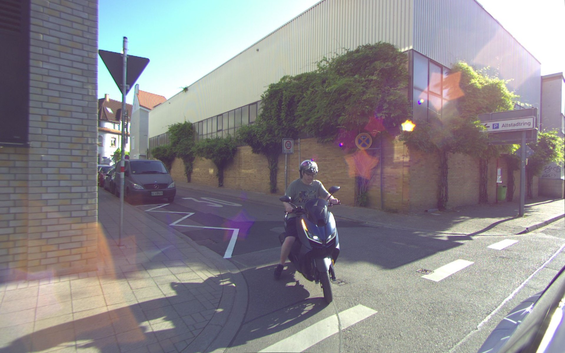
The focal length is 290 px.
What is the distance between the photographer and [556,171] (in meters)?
20.7

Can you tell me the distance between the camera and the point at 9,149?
3.60 m

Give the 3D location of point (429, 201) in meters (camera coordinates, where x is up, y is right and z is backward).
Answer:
(-0.99, 5.48, -10.65)

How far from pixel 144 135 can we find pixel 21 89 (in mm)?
43758

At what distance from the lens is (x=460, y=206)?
12104 millimetres

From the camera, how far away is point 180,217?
8.90 m

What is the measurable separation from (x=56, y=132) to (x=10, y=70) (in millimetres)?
897

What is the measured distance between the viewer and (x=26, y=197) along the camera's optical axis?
146 inches

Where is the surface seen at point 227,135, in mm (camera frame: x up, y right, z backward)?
(2600, -3644, -20716)

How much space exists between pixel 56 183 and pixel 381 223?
7.71 m

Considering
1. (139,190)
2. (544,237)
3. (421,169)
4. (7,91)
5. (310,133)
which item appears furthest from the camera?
(310,133)

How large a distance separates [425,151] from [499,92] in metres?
5.22

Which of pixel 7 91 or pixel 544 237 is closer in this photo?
pixel 7 91

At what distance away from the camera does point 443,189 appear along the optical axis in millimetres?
11117

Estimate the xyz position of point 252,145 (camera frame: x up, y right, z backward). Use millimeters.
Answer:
(1446, -1428, -16029)

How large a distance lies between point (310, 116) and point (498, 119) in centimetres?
713

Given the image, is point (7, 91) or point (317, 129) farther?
point (317, 129)

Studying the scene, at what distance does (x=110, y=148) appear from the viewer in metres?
56.6

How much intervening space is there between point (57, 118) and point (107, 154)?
60346 millimetres

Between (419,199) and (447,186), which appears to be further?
(447,186)

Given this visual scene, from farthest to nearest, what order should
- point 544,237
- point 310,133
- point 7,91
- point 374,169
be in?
point 310,133
point 374,169
point 544,237
point 7,91

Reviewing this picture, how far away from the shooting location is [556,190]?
20.7m

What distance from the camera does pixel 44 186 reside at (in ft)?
12.3
